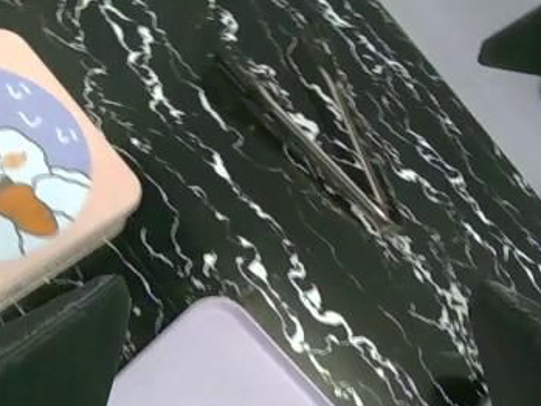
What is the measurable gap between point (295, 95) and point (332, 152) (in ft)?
0.258

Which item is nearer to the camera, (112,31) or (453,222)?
(112,31)

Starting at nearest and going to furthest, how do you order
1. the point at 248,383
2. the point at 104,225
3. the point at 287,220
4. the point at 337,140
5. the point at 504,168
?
the point at 104,225
the point at 248,383
the point at 287,220
the point at 337,140
the point at 504,168

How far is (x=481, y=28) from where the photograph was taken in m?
0.805

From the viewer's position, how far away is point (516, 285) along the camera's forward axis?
2.348 feet

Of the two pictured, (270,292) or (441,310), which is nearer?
(270,292)

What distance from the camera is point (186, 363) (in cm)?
50.1

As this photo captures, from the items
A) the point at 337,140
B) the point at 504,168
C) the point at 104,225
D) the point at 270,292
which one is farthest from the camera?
the point at 504,168

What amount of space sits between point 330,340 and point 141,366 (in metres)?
0.183

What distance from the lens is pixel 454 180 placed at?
0.746m

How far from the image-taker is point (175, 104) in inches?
24.12

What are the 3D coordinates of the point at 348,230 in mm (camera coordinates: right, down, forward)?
(83, 29, 639)

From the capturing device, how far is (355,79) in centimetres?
74.6

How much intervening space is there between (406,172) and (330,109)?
0.118 meters

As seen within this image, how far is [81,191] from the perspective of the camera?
0.461 metres

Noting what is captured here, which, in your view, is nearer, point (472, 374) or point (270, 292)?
point (270, 292)

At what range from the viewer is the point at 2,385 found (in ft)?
0.296

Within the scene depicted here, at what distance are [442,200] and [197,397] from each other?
0.387 m

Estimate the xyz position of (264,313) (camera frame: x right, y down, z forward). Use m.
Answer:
(-0.005, 0.102, 0.554)

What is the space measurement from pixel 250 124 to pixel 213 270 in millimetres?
173

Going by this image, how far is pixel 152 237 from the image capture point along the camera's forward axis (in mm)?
540

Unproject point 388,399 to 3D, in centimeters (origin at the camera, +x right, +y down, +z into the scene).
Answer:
(11.4, 18.9, 57.1)

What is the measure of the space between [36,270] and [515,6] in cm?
65.4
